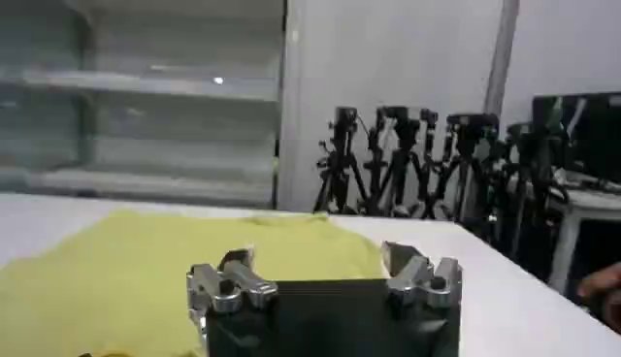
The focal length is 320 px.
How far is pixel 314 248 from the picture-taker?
548mm

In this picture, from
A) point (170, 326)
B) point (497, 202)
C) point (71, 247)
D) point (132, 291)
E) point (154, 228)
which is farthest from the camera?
point (497, 202)

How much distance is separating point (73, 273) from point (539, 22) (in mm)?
2231

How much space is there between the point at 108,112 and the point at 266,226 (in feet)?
4.16

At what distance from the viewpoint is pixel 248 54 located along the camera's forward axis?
1508 mm

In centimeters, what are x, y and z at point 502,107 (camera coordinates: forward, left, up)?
(179.1, -105.5, 43.5)

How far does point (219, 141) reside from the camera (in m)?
1.53

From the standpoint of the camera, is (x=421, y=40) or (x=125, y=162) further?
(x=421, y=40)

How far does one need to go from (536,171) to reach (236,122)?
130.0 centimetres

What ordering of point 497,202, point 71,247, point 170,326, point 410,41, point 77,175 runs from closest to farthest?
point 170,326
point 71,247
point 77,175
point 497,202
point 410,41

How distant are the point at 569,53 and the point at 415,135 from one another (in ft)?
3.70

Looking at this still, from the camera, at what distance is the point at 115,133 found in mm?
1490

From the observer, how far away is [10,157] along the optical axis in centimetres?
117.4

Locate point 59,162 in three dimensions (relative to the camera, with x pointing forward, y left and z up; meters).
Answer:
(1.348, 1.081, 0.094)

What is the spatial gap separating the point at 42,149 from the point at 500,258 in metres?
1.67

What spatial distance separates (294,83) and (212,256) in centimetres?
133.7

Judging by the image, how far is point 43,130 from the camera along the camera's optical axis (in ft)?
4.35

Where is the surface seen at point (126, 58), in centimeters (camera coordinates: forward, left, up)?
(146.1, 86.2, 57.7)

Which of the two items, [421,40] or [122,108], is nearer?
[122,108]

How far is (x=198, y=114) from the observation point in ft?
4.91

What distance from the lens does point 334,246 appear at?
1.836ft

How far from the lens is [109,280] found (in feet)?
1.33

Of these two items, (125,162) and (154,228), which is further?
(125,162)
